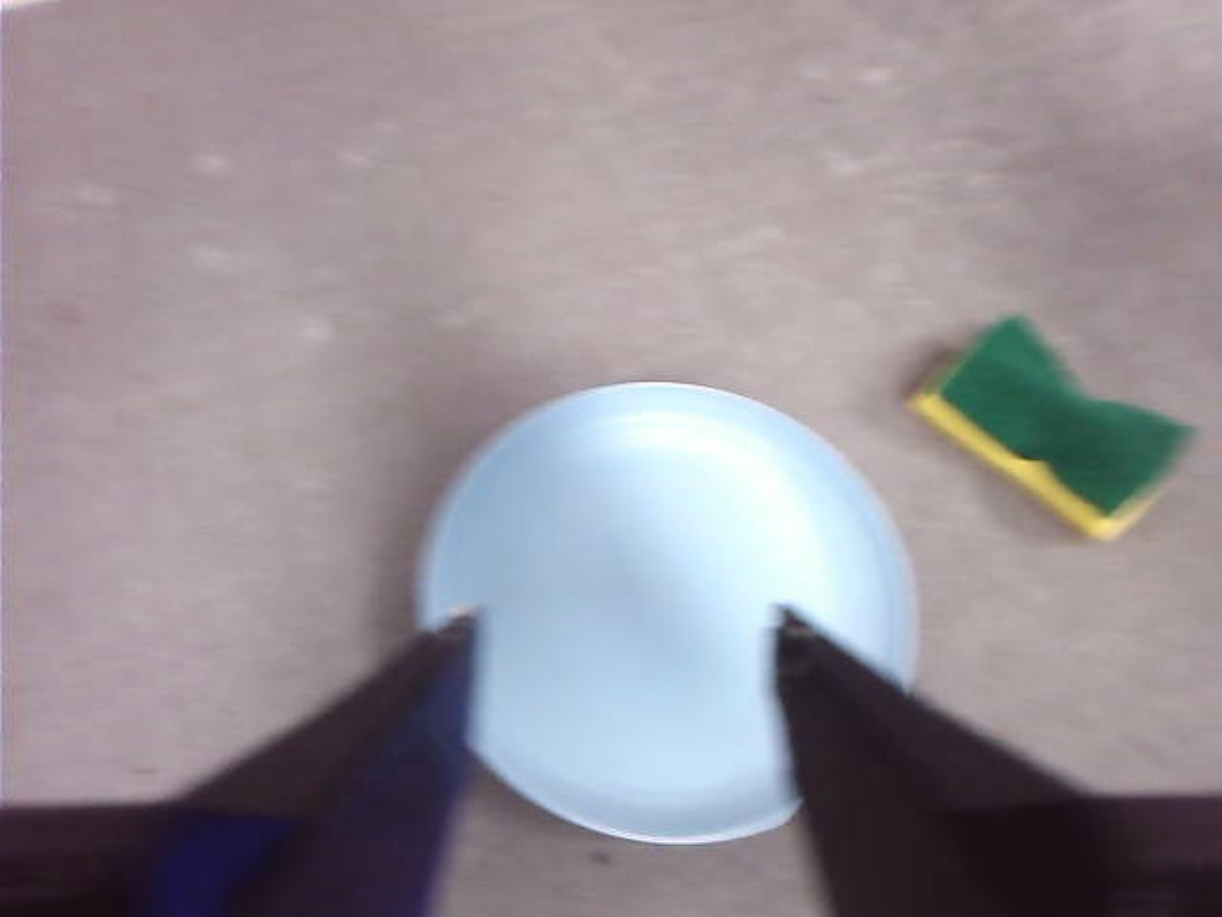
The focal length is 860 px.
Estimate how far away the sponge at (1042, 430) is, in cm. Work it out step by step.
Real span: about 5.5 cm
Edges: (1010, 481), (1076, 380)
Apparent span = sqrt((1076 - 1010)^2 + (481 - 380)^2) = 121 px
Distance from the camera = focal length * real span / apparent span = 860 * 5.5 / 121 = 39.1 cm
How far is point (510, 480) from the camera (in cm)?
39.7
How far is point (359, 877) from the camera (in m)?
0.086
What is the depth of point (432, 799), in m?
0.106
